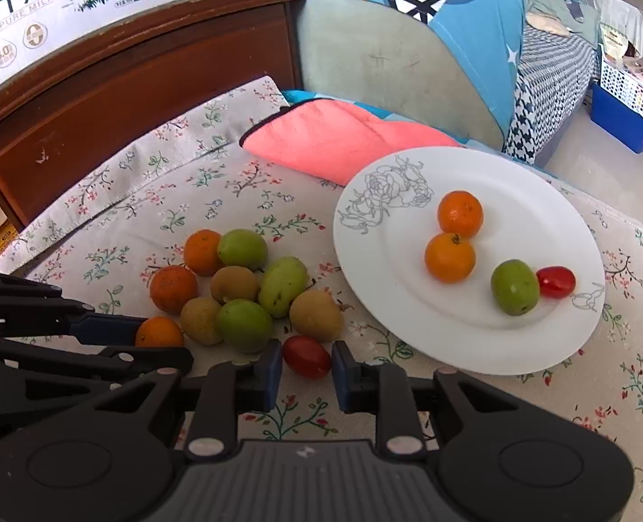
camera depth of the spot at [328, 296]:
18.2 centimeters
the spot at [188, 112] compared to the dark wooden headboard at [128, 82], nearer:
The dark wooden headboard at [128, 82]
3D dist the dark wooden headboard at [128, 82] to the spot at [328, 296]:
32.8 centimeters
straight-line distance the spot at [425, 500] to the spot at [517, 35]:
40.4 centimeters
